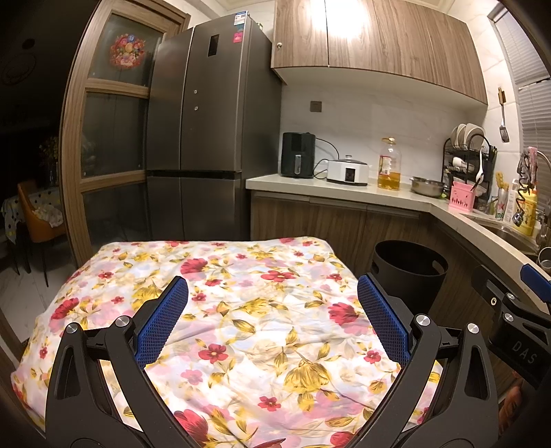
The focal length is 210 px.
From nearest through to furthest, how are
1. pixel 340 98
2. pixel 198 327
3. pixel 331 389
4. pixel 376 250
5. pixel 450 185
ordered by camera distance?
pixel 331 389
pixel 198 327
pixel 376 250
pixel 450 185
pixel 340 98

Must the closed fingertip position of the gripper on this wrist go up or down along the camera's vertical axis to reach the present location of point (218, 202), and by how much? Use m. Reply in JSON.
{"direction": "up", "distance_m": 0.123}

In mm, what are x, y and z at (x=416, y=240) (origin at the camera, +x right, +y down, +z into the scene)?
(750, 111, 906)

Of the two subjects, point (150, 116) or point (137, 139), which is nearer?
point (150, 116)

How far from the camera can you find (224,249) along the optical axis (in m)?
0.61

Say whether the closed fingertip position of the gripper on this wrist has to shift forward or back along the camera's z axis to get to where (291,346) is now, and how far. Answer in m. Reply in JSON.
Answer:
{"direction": "forward", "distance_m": 0.162}

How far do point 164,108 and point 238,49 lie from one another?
1.854 feet

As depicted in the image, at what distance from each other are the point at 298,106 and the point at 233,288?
1.46 metres

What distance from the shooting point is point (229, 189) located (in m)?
1.02

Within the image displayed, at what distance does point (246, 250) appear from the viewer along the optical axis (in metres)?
0.62

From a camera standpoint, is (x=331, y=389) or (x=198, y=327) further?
(x=198, y=327)

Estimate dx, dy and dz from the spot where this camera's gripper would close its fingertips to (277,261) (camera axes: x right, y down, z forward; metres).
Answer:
(0.013, 0.084, 0.452)

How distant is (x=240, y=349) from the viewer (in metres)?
0.28

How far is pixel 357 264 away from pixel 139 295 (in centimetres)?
101.2

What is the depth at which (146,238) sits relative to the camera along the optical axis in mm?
1370

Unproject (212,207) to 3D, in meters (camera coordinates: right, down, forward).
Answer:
(-0.320, -0.063, 1.075)

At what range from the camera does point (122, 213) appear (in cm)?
114.3

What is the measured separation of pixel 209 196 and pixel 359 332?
3.110ft

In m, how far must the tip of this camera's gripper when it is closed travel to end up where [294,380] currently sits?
0.23

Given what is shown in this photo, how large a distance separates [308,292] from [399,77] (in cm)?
131.1

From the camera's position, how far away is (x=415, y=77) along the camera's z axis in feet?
2.68

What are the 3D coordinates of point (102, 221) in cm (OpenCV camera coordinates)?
(-105.8, 1.0, 98.0)

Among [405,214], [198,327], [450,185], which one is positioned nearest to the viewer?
[198,327]

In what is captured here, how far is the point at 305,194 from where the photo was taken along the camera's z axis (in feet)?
3.36

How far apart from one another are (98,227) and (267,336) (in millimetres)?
1249

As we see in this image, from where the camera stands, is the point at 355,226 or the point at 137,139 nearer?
the point at 355,226

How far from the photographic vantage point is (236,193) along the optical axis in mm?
1037
